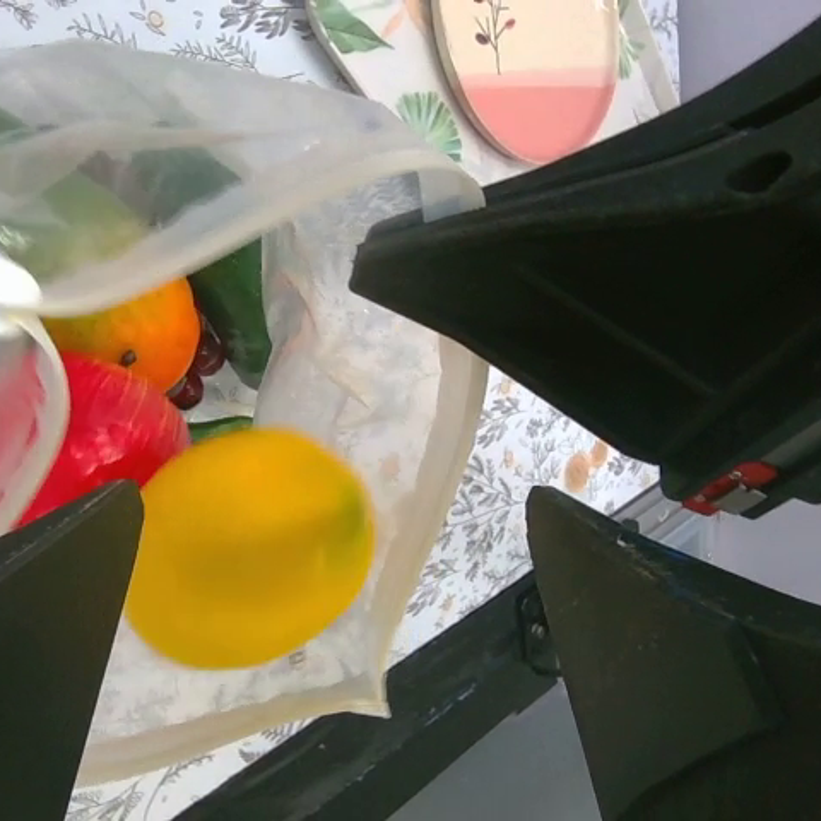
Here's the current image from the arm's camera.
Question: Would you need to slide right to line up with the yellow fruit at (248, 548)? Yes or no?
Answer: no

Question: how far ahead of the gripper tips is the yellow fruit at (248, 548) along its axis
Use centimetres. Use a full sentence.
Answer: The approach-axis offset between the TCP and the yellow fruit at (248, 548) is 0.5 centimetres.

